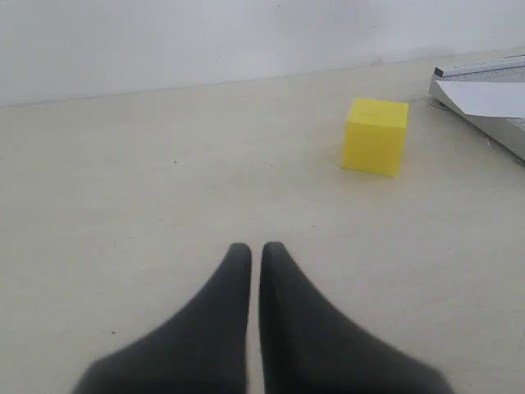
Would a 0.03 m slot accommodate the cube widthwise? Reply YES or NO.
NO

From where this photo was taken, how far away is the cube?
0.412 m

